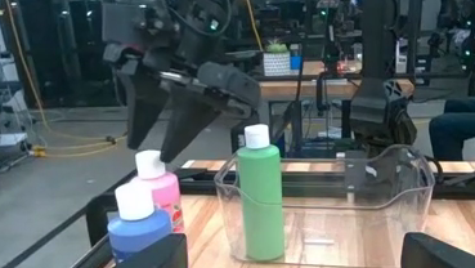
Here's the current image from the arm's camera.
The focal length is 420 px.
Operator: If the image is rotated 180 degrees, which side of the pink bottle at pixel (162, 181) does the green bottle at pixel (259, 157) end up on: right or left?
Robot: left
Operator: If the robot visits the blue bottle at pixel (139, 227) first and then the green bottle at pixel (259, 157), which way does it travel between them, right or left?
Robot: right
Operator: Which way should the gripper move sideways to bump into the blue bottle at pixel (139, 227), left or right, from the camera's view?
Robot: left
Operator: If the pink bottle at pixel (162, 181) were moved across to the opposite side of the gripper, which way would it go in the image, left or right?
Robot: right
